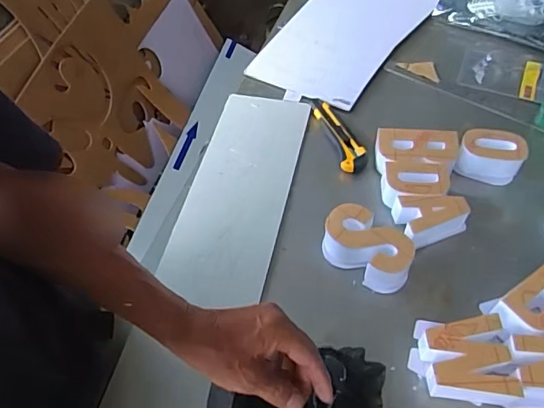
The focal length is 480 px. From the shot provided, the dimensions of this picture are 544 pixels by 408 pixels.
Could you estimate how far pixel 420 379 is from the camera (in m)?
0.533

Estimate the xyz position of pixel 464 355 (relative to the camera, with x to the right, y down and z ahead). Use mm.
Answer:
(200, 157, 503)

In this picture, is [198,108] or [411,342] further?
[198,108]

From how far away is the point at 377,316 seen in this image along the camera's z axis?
1.887 feet

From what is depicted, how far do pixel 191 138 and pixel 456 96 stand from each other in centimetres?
111.0

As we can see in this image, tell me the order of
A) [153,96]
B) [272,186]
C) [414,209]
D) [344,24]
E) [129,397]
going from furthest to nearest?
1. [153,96]
2. [344,24]
3. [272,186]
4. [414,209]
5. [129,397]

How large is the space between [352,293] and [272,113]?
331 mm

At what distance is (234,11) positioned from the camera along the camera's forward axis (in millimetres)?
2201

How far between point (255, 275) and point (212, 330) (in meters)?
0.225

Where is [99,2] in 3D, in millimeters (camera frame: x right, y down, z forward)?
(-512, -599, 1399)

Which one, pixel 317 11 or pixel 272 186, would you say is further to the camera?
pixel 317 11

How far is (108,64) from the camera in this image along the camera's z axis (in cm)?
146.4

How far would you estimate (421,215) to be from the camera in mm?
606

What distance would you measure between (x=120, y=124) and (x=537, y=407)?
1366mm

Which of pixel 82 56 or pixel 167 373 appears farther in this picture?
pixel 82 56

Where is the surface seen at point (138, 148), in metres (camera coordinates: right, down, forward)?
(-0.443, -0.186, 1.589)

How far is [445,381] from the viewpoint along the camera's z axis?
1.595ft

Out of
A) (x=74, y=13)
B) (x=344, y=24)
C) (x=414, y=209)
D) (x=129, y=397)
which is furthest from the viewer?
(x=74, y=13)

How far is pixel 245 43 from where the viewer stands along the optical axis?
6.864ft

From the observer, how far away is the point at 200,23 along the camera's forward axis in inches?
75.92

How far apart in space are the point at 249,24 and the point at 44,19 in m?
1.151

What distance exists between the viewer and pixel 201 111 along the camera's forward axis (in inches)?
70.20

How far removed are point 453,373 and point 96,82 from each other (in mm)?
1286
